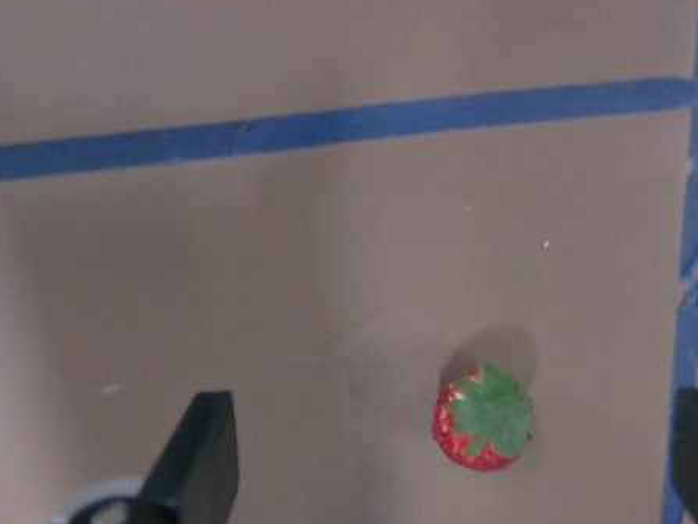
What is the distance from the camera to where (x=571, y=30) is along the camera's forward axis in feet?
0.653

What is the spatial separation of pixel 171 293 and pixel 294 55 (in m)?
0.079

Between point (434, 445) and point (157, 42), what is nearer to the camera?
point (157, 42)

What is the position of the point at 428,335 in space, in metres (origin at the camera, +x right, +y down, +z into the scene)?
(0.025, 0.023, 0.232)

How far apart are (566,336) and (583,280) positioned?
0.020m

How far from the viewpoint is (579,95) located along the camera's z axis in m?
0.206

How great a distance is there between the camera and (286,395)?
23.6cm

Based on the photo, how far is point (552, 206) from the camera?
219 millimetres

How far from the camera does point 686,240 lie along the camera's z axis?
0.227 meters

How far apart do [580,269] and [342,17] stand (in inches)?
4.23

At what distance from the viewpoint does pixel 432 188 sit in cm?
21.4

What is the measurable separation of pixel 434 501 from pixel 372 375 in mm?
57

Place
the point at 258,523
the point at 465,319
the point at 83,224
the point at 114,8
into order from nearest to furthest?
the point at 114,8
the point at 83,224
the point at 465,319
the point at 258,523

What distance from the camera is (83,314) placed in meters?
0.221

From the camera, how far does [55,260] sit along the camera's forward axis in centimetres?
21.4

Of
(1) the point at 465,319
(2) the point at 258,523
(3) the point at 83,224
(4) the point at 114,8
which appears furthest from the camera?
(2) the point at 258,523

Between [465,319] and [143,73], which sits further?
[465,319]

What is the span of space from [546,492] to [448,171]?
4.97 inches

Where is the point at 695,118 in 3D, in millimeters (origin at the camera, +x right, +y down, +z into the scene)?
(105, -43, 212)

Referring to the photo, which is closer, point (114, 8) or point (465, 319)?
point (114, 8)

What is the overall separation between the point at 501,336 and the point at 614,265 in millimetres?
43

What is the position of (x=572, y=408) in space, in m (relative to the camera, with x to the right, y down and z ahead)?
(0.077, 0.050, 0.248)

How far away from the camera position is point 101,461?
0.240m
